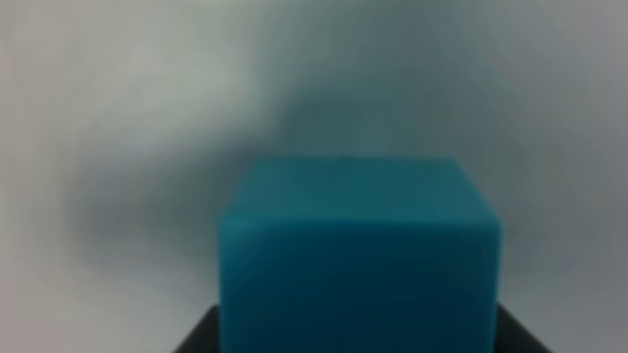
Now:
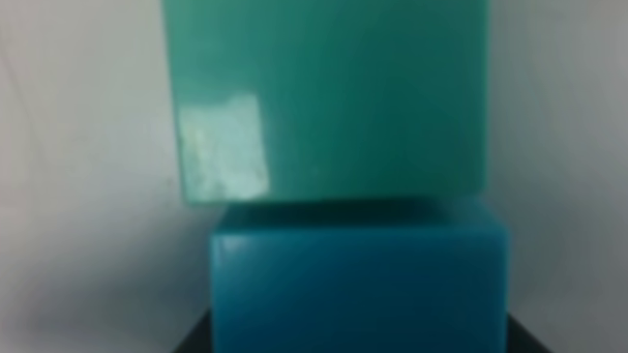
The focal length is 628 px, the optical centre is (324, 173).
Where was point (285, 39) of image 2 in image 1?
out of view
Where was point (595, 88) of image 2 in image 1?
out of view
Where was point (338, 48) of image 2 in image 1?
out of view
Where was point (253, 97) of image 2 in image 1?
out of view
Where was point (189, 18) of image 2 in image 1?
out of view
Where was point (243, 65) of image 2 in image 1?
out of view
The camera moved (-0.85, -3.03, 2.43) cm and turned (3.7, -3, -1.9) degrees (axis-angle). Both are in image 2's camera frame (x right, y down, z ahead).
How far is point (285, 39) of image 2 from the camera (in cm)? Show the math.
Same point in image 1: out of view, so can't triangulate
Estimated depth ≈ 8.5 cm
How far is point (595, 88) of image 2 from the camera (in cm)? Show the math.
Same point in image 1: out of view, so can't triangulate
Estimated depth ≈ 11.0 cm
